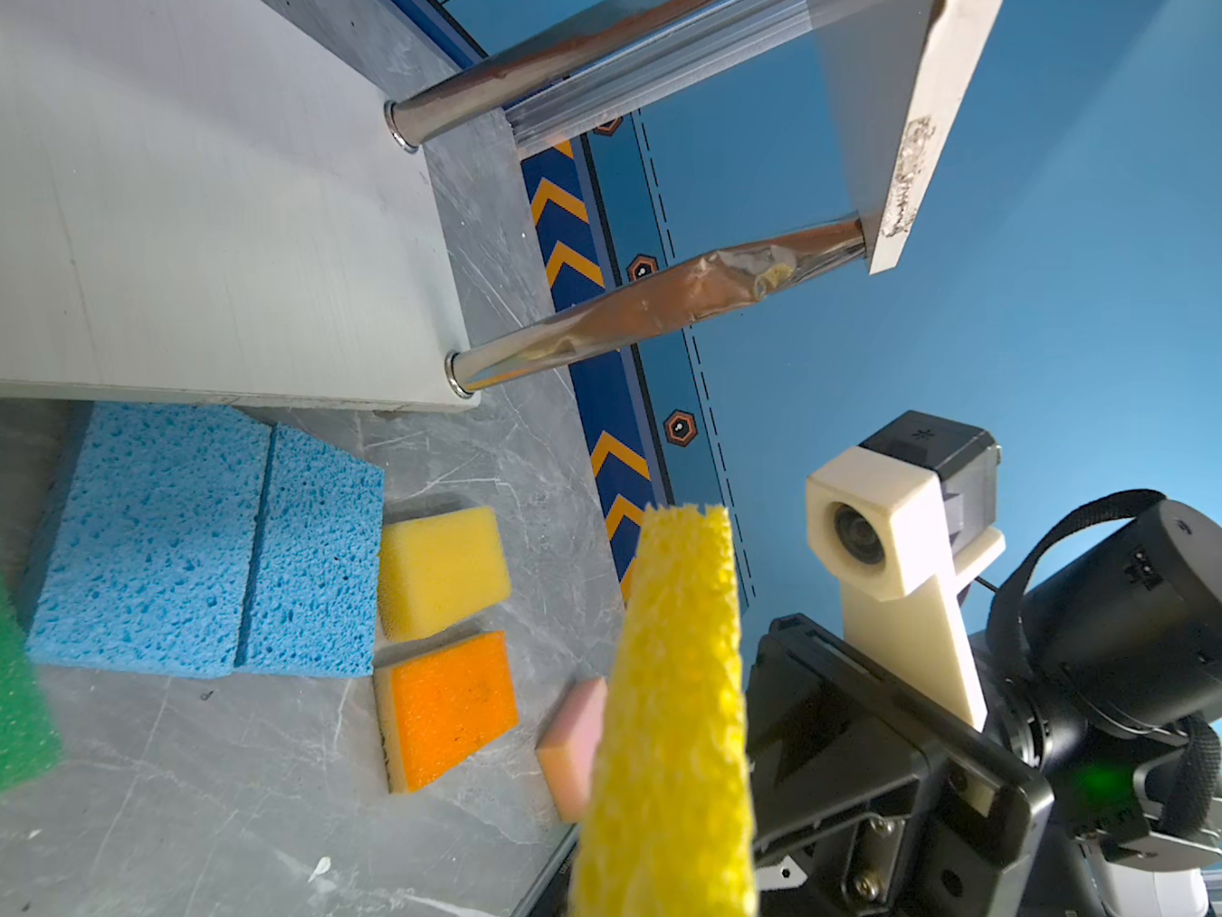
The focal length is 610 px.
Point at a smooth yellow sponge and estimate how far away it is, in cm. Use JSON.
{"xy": [445, 570], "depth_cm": 41.8}
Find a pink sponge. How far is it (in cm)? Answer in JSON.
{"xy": [572, 736], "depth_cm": 52.6}
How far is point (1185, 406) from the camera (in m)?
0.661
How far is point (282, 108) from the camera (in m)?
0.309
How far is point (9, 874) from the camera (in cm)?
20.8
